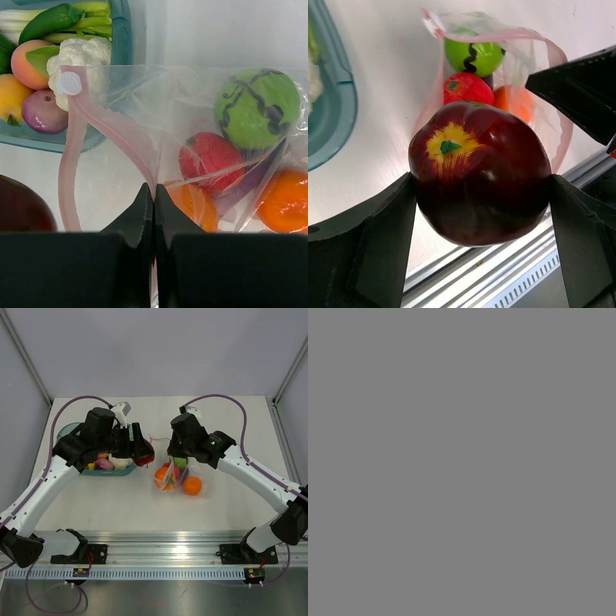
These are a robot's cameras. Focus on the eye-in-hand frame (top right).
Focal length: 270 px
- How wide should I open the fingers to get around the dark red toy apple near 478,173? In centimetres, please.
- 6.6 centimeters.
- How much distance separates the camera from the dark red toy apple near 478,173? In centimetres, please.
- 11.3 centimeters.
